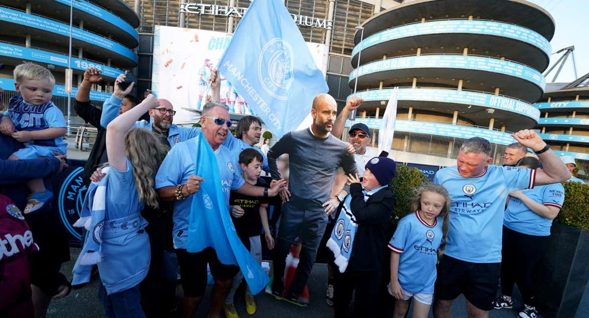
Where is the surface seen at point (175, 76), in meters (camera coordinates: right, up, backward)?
(-13.96, 9.65, -29.55)

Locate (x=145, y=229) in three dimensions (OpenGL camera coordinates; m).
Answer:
(-1.38, -0.66, -2.33)

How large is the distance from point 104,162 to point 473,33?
29.1 metres

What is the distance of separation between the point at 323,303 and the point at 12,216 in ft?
10.5

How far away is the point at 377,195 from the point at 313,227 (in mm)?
985

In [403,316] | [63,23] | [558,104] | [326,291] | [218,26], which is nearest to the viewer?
[403,316]

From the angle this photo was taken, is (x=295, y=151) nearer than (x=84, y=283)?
No

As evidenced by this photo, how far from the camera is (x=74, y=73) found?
2830cm

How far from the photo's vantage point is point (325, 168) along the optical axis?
2.97 meters

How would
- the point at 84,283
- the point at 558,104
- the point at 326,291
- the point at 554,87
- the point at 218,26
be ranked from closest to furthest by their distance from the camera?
1. the point at 84,283
2. the point at 326,291
3. the point at 218,26
4. the point at 558,104
5. the point at 554,87

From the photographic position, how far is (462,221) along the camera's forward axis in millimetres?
2506

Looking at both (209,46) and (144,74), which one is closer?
(209,46)

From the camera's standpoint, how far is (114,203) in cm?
192

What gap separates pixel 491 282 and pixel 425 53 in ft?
105

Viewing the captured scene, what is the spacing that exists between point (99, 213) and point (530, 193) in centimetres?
470

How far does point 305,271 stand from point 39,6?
3814 centimetres

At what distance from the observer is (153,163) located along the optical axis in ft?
7.13

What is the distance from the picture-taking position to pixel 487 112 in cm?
2573

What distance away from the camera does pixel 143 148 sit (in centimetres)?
207

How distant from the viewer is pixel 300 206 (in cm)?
301

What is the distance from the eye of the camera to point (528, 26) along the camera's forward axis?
82.9ft

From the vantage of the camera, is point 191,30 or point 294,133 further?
point 191,30

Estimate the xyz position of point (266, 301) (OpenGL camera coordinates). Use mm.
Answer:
(-357, -1833, -3238)
